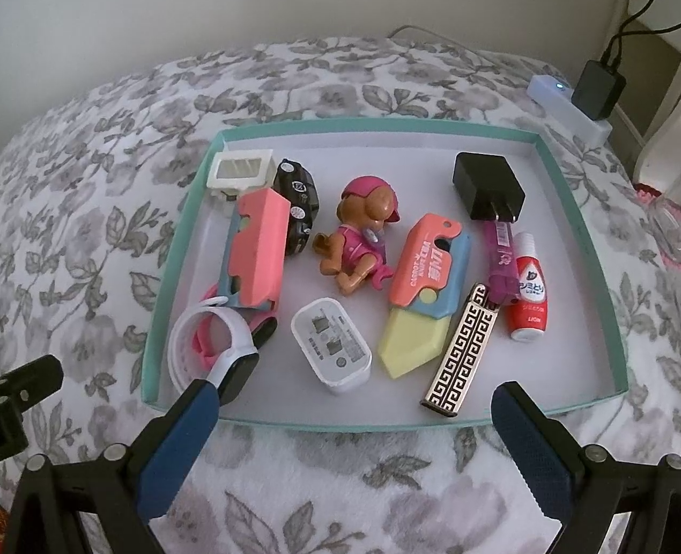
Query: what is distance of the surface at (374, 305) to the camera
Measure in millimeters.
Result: ~203 mm
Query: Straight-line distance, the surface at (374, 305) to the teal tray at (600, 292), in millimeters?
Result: ~159 mm
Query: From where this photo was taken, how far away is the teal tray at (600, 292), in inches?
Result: ~6.8 in
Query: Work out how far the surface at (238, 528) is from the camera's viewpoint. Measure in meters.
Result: ~0.142 m
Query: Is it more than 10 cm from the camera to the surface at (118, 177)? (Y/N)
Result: Y
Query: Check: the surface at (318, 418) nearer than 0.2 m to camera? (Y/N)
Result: Y
